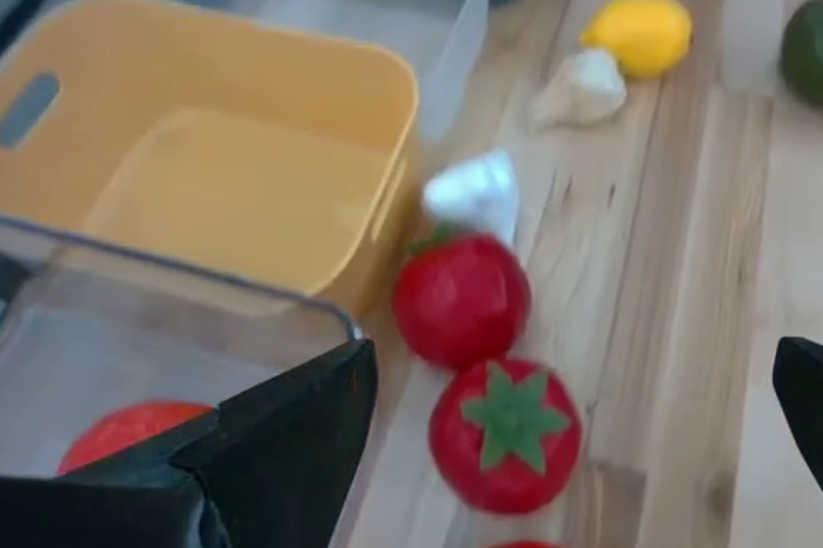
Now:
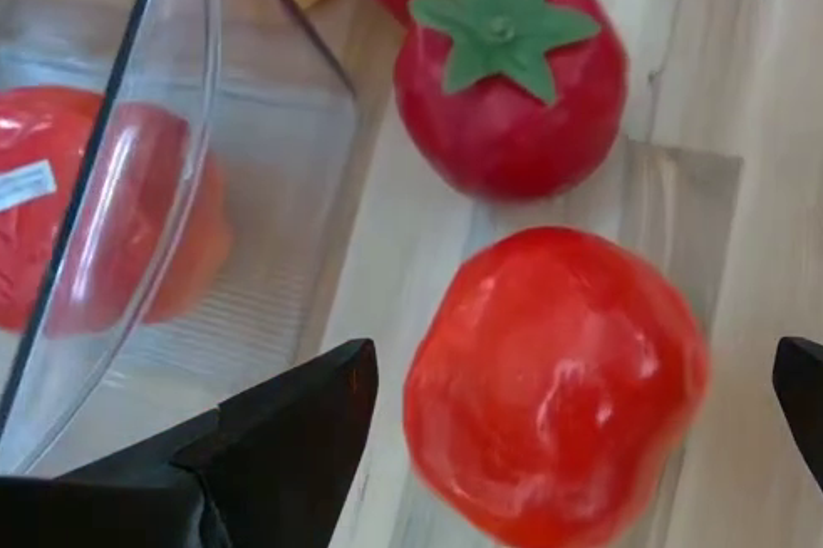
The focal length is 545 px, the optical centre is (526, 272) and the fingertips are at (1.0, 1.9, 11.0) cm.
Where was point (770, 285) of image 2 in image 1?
out of view
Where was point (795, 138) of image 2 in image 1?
[679, 462]
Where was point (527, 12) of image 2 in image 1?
[529, 411]
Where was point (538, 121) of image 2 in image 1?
[531, 482]
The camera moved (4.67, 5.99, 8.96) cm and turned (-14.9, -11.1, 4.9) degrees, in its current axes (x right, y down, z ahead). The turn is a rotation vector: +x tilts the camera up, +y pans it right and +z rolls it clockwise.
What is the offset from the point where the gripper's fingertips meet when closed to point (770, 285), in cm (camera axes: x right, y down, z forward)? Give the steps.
Match in image 1: out of view, so can't triangulate
Depth ≈ 17.2 cm
Right of the camera = (x − centre x) × depth / focal length = (770 − 526) × 17.2 / 545 = 7.7 cm
Down from the camera = (y − centre y) × depth / focal length = (285 − 272) × 17.2 / 545 = 0.4 cm
Offset = (right, down, depth) − fingertips = (7.7, 0.4, 17.2) − (1.0, 1.9, 11.0) = (6.7, -1.5, 6.2) cm
Is that point where the fingertips would close? no
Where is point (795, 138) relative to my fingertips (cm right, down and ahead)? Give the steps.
Match in image 1: (679, 462)
Lens distortion: small
With the camera's turn undone = (679, 462) rotated by (14.9, 11.1, -4.9) degrees = (800, 303)
Parallax in y = 303 − 138 = 165 px
Pixels from centre = 303 − 272 = 31 px
Depth = (focal length × move down − pixels from centre × move ahead) / parallax = (545 × 5.99 − 31 × 8.96) / 165 = (3264.55 − 277.76) / 165 = 2986.79 / 165 = 18.1 cm
Right of the camera = (x − centre x) × depth / focal length = (795 − 526) × 18.1 / 545 = 8.9 cm
Down from the camera = (y − centre y) × depth / focal length = (138 − 272) × 18.1 / 545 = -4.5 cm
Offset = (right, down, depth) − fingertips = (8.9, -4.5, 18.1) − (1.0, 1.9, 11.0) = (7.9, -6.4, 7.1) cm
Is that point where the fingertips would close? no
